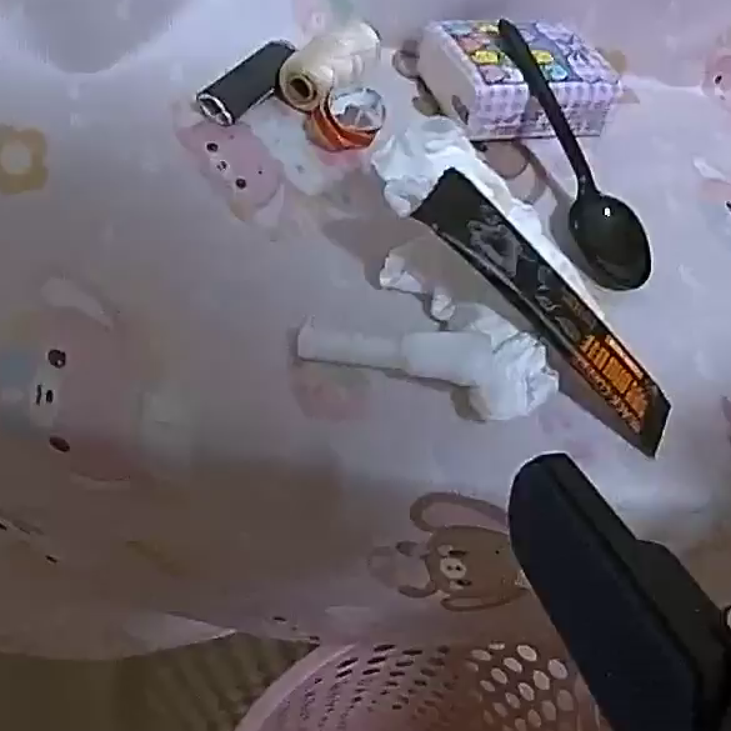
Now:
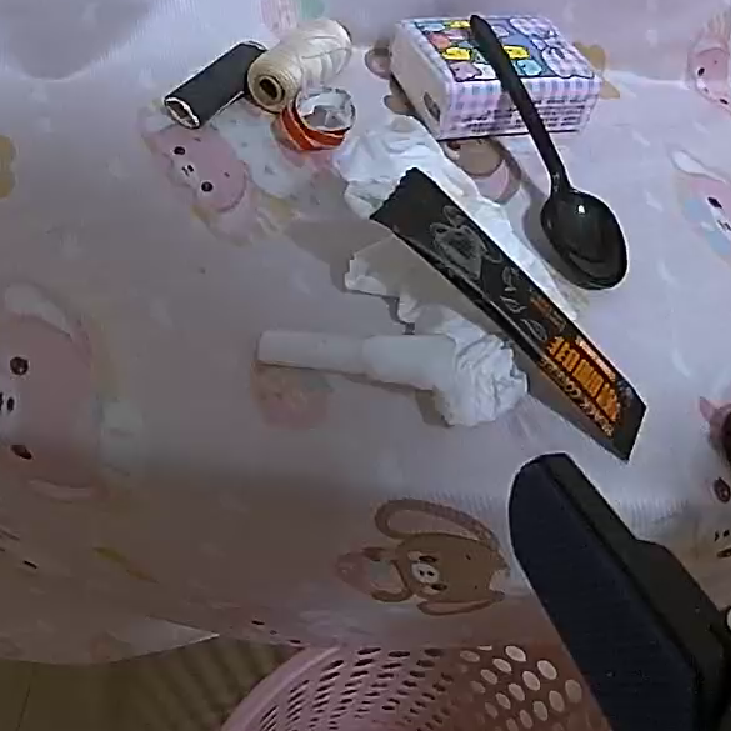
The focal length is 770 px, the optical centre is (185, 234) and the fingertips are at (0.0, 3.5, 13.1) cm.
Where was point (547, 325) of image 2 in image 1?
[579, 324]
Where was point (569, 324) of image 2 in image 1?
[599, 323]
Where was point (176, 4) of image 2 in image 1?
[208, 1]
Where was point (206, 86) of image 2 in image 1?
[238, 84]
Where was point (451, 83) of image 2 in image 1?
[481, 85]
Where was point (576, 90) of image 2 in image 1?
[600, 95]
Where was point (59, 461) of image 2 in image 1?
[97, 454]
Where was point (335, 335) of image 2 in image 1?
[373, 331]
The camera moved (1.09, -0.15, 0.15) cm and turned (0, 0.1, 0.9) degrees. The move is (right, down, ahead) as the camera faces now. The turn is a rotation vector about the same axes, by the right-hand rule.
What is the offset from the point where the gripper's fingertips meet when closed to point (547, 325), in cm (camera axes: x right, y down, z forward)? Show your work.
Match in image 1: (579, 324)
Lens distortion: too large to triangulate
Depth by eye ≈ 19.0 cm
Right of the camera ≈ 9.8 cm
Down from the camera ≈ 2.4 cm
Offset = (right, down, depth) - fingertips = (9.8, 2.4, 19.0) - (0.0, 3.5, 13.1) = (9.8, -1.1, 5.9) cm
Between the fingers? no
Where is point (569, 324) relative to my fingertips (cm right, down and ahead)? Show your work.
Match in image 1: (599, 323)
Lens distortion: too large to triangulate
Depth by eye ≈ 19.2 cm
Right of the camera ≈ 10.5 cm
Down from the camera ≈ 2.5 cm
Offset = (right, down, depth) - fingertips = (10.5, 2.5, 19.2) - (0.0, 3.5, 13.1) = (10.5, -1.0, 6.1) cm
Between the fingers? no
